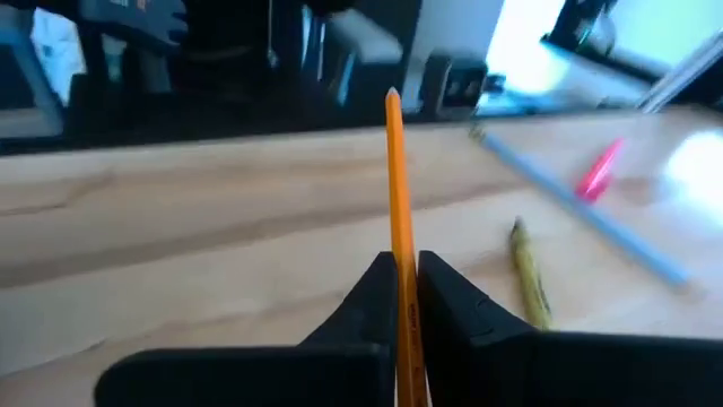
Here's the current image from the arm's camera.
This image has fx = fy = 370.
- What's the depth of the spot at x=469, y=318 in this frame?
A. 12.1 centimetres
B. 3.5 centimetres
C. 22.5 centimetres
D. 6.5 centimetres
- D
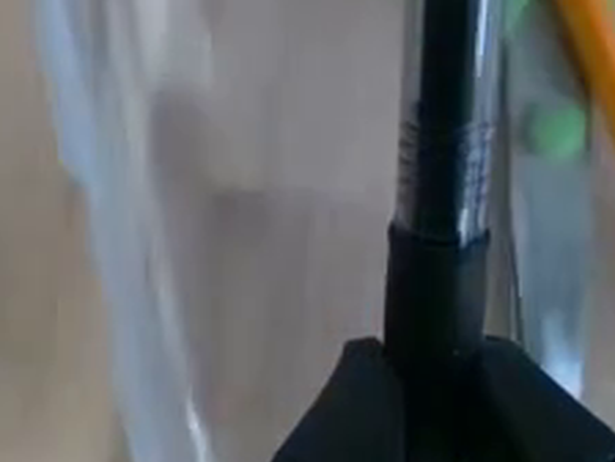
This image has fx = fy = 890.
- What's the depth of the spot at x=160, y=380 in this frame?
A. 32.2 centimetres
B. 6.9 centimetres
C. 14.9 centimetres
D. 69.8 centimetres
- C
